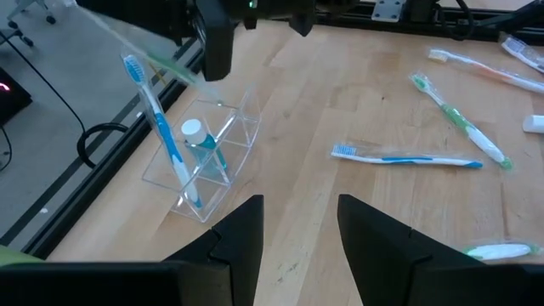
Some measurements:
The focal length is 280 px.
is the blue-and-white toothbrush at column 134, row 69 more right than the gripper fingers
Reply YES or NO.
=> NO.
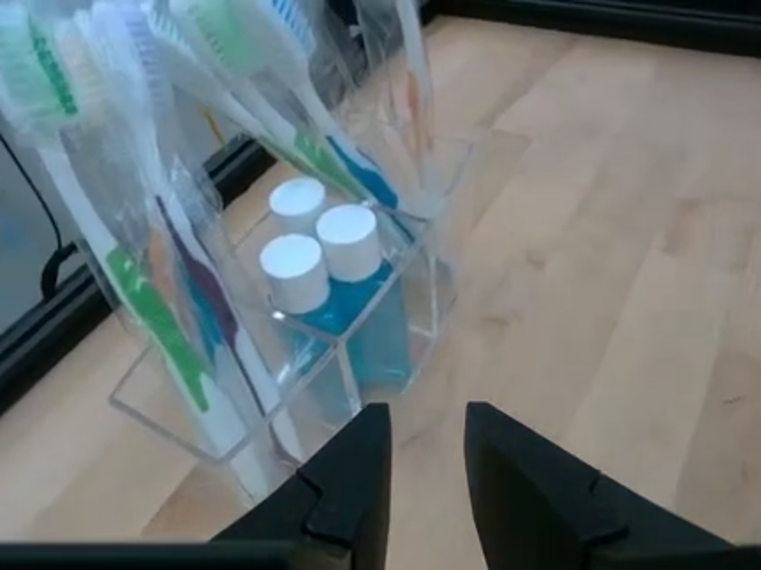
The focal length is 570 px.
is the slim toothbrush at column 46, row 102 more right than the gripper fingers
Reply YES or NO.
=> NO.
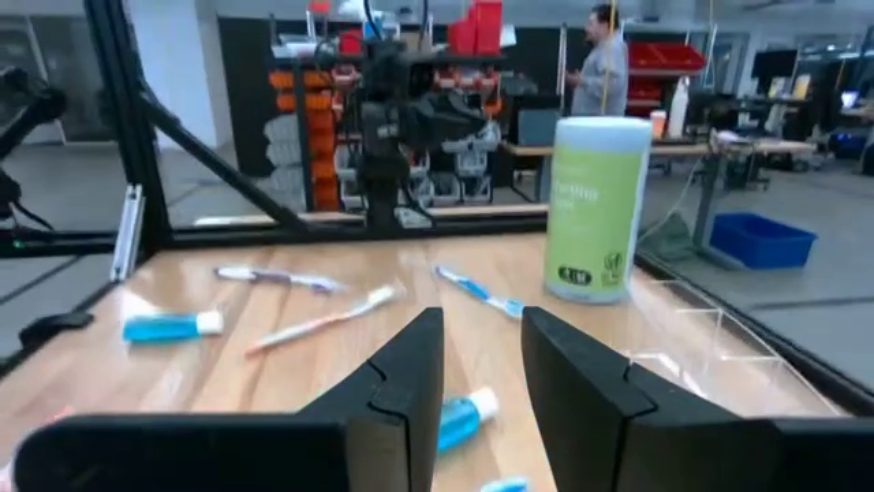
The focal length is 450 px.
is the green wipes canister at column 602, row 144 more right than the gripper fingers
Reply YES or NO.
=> YES.
